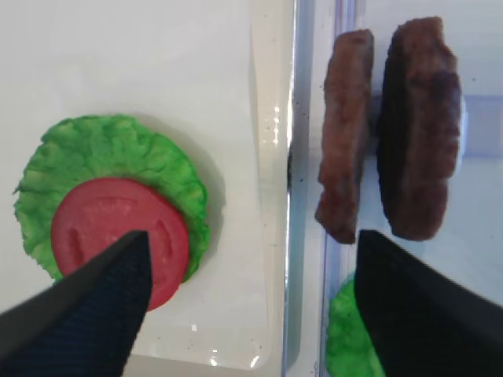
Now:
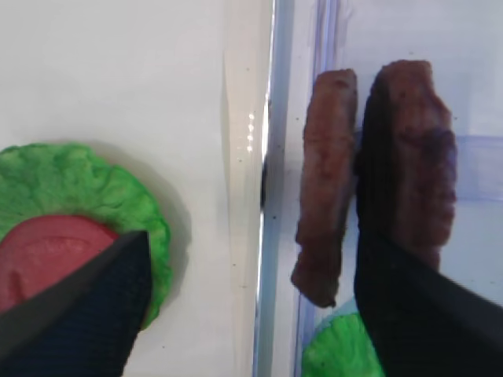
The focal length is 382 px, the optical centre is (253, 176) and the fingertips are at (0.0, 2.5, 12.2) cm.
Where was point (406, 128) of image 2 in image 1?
[416, 73]
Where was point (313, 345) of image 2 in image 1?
[339, 297]
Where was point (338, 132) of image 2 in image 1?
[355, 82]
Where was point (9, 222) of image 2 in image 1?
[66, 187]
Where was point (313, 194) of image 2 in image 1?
[333, 137]
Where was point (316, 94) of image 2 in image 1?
[335, 51]
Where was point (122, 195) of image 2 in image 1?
[163, 160]
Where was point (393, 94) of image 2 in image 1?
[406, 48]
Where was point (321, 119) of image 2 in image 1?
[340, 72]
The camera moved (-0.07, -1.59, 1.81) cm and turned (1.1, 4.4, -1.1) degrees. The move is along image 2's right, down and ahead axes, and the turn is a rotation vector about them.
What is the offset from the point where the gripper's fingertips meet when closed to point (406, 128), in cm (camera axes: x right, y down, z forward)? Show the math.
Match in image 1: (416, 73)
Lens distortion: small
Without the rotation = (416, 73) rotated by (-1.1, -4.4, 1.1) degrees = (383, 86)
Parallax in y = 86 − 128 = -42 px
Pixels from centre = 86 − 176 = -90 px
Depth = (focal length × move down − pixels from centre × move ahead) / parallax = (382 × (-1.59) − (-90) × 1.81) / (-42) = (-607.38 − (-162.9)) / (-42) = -444.48 / (-42) = 10.6 cm
Right of the camera = (x − centre x) × depth / focal length = (406 − 253) × 10.6 / 382 = 4.2 cm
Down from the camera = (y − centre y) × depth / focal length = (128 − 176) × 10.6 / 382 = -1.3 cm
Offset = (right, down, depth) − fingertips = (4.2, -1.3, 10.6) − (0.0, 2.5, 12.2) = (4.2, -3.8, -1.6) cm
Would the fingertips close on that exact spot? no
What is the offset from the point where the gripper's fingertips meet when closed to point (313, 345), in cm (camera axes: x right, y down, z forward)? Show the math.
Match in image 1: (339, 297)
Lens distortion: small
Without the rotation = (339, 297) rotated by (-1.1, -4.4, 1.1) degrees = (307, 305)
Parallax in y = 305 − 345 = -40 px
Pixels from centre = 305 − 176 = 129 px
Depth = (focal length × move down − pixels from centre × move ahead) / parallax = (382 × (-1.59) − 129 × 1.81) / (-40) = (-607.38 − 233.49) / (-40) = -840.87 / (-40) = 21.0 cm
Right of the camera = (x − centre x) × depth / focal length = (313 − 253) × 21.0 / 382 = 3.3 cm
Down from the camera = (y − centre y) × depth / focal length = (345 − 176) × 21.0 / 382 = 9.3 cm
Offset = (right, down, depth) − fingertips = (3.3, 9.3, 21.0) − (0.0, 2.5, 12.2) = (3.3, 6.8, 8.8) cm
Would the fingertips close on that exact spot? no
